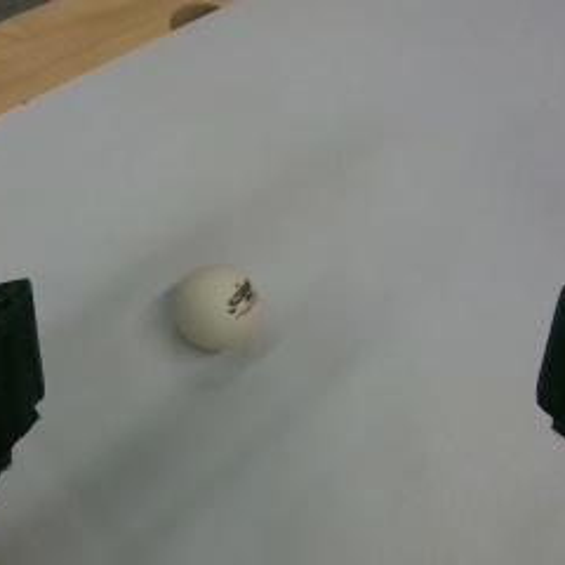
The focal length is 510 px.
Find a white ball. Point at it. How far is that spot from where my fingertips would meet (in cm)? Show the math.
Where the fingertips would meet: pixel (288, 312), depth ≈ 11.2 cm
White ball: pixel (215, 302), depth ≈ 22.0 cm
Forward = object depth - fingertip depth = 22.0 - 11.2 = 10.8 cm
Right of the fingertips ≈ -2.1 cm
Down from the fingertips ≈ 0.2 cm
Distance = √(forward² + right² + down²) = √(10.8² + (-2.1)² + 0.2²) = 11.0 cm
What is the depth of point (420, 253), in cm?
28.6
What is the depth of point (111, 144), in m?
0.30
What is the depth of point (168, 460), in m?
0.23
